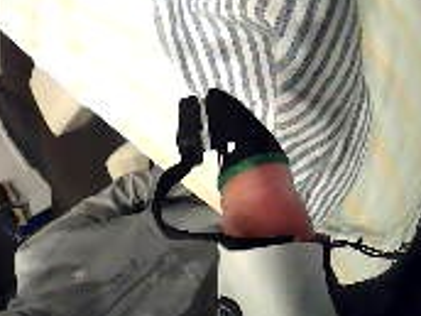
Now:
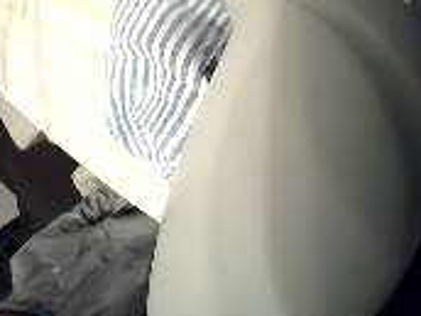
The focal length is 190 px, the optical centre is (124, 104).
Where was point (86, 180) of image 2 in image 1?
[124, 163]
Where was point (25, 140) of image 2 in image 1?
[62, 122]
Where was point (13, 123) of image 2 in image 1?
[50, 105]
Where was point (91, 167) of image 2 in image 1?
[131, 131]
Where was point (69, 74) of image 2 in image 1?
[106, 7]
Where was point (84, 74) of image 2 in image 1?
[125, 1]
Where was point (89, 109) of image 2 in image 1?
[130, 45]
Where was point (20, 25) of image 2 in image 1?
out of view
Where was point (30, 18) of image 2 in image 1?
out of view
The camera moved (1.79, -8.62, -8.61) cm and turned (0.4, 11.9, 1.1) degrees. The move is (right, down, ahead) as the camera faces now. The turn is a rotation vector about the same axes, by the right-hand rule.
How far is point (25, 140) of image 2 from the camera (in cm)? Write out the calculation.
Match in image 1: (62, 122)
Lens distortion: too large to triangulate
Depth by eye ≈ 109.9 cm
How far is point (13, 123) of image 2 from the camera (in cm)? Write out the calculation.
Match in image 1: (50, 105)
Lens distortion: too large to triangulate
Depth by eye ≈ 112.3 cm
